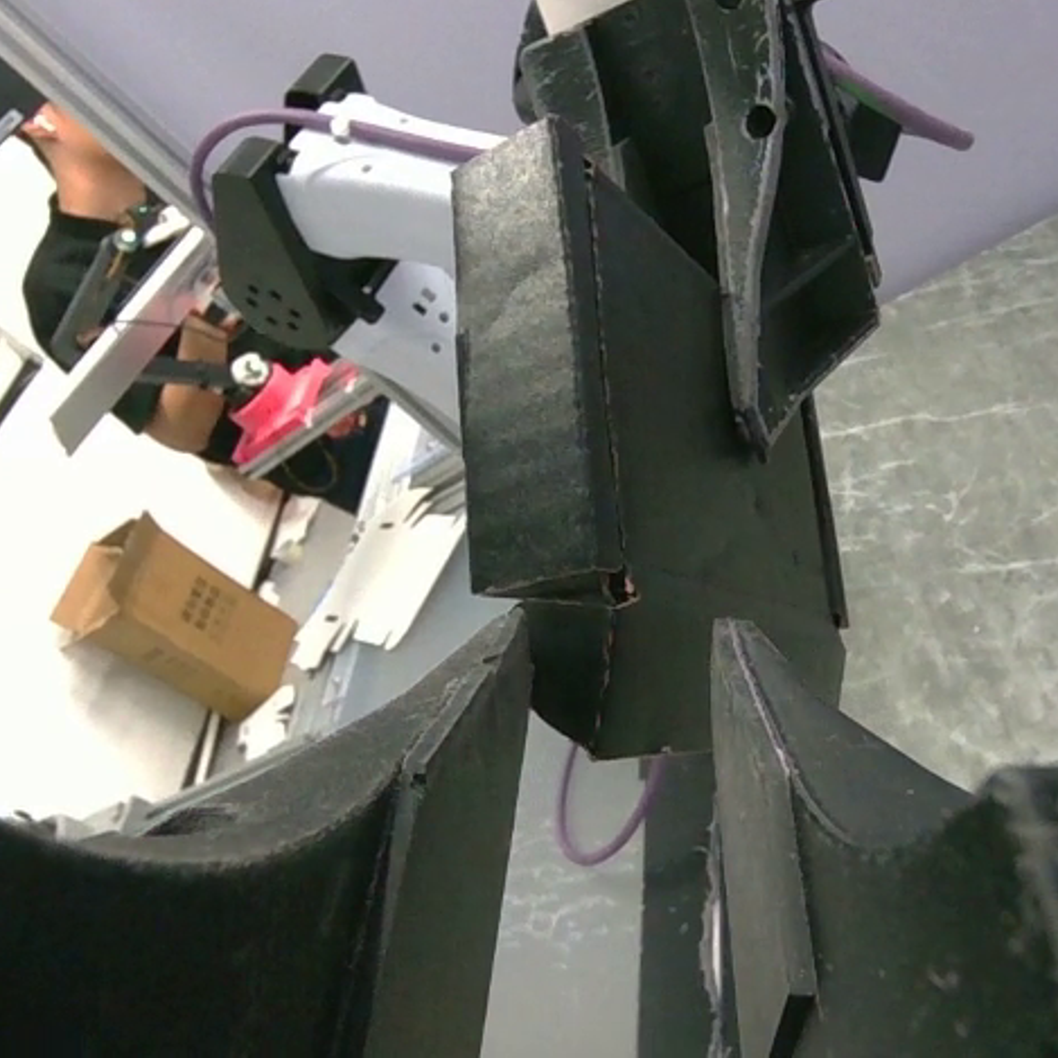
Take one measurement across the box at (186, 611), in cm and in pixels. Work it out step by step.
Real span ≈ 33.6 cm
Edge pixels: (151, 674), (211, 568)
Span in pixels = √((211 - 151)² + (674 - 568)²) = 122 px
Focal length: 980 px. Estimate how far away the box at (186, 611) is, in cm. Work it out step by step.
Depth = focal length · real span / span in pixels = 980 · 33.6 / 122 = 269.9 cm
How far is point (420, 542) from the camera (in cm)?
106.0
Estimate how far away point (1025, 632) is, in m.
0.56
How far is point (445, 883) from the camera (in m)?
0.09
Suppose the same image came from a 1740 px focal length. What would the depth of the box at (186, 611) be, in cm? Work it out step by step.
Depth = focal length · real span / span in pixels = 1740 · 33.6 / 122 = 479.2 cm
